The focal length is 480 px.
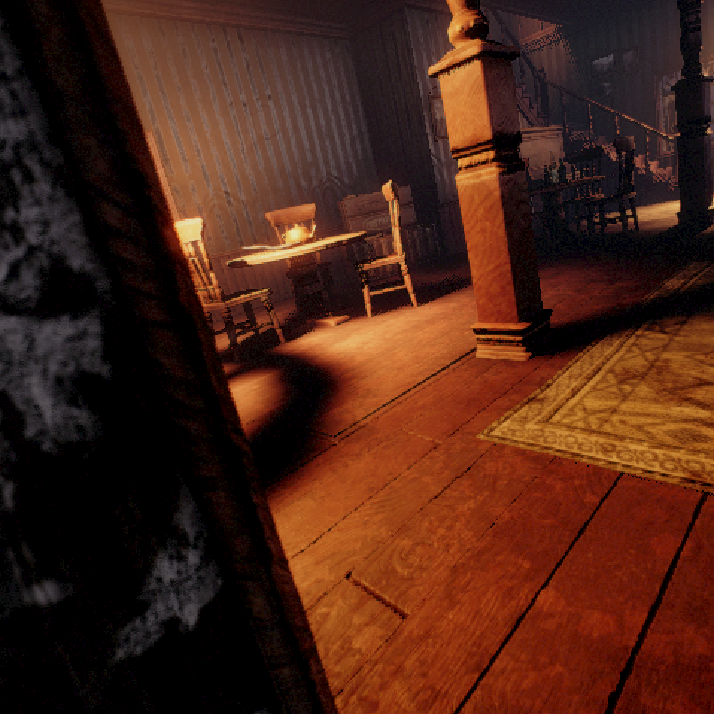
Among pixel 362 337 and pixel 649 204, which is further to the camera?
pixel 649 204

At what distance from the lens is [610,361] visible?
2.30 metres

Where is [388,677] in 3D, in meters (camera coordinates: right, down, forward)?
(0.08, 0.72, 1.09)

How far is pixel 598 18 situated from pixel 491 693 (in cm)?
1254

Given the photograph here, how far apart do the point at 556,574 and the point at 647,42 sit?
11782mm

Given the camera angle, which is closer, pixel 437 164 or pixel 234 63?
pixel 234 63

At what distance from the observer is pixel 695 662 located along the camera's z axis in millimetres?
917

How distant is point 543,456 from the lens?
173 cm

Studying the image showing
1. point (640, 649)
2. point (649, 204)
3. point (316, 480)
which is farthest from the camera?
point (649, 204)

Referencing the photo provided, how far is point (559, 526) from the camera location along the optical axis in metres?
1.37

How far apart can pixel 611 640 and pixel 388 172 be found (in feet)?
27.4

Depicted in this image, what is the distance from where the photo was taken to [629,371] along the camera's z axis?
7.03 feet

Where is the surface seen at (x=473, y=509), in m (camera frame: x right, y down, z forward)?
(0.39, 0.50, 1.56)

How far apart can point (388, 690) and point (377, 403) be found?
1.60 meters

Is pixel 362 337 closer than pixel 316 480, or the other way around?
pixel 316 480

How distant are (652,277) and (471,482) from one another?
3076 mm

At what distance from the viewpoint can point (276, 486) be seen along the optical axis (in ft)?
6.69

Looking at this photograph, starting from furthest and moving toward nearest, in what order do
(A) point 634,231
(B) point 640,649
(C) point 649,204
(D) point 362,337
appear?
(C) point 649,204
(A) point 634,231
(D) point 362,337
(B) point 640,649

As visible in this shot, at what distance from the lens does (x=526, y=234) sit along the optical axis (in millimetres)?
2644

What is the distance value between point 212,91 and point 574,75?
27.1 feet

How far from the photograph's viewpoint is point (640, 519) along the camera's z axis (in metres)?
1.31

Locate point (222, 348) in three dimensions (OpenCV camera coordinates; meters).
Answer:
(-1.32, -0.10, 4.98)

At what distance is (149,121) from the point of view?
20.1 feet
